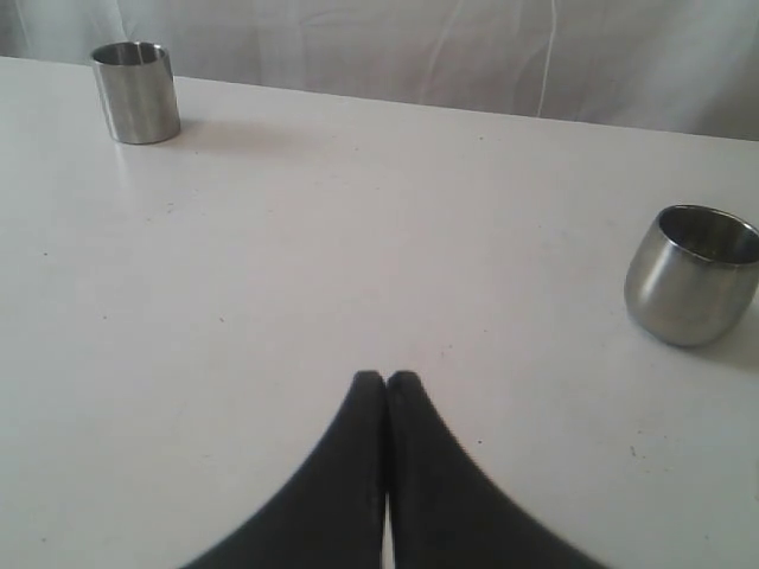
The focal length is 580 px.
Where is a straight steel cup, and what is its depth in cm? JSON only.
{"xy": [136, 90], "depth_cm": 56.7}
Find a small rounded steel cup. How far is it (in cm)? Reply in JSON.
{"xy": [691, 274], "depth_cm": 35.7}
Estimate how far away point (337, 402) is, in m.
0.337
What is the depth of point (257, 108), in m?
0.707
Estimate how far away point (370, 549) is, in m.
0.062
